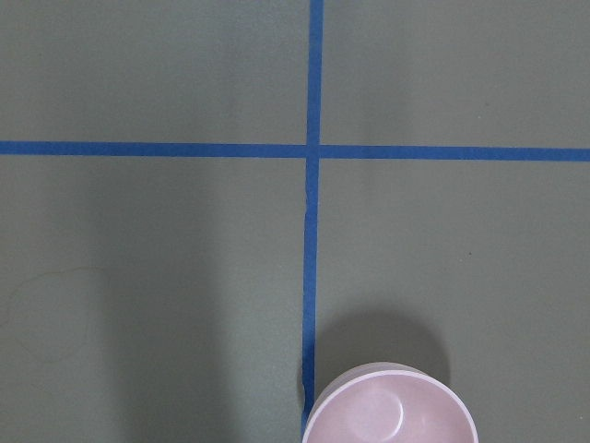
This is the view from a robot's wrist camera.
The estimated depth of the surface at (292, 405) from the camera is 33.8 cm.
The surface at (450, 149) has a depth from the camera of 32.8 cm.
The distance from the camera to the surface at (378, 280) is 33.4 cm.
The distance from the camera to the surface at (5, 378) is 32.5 cm.
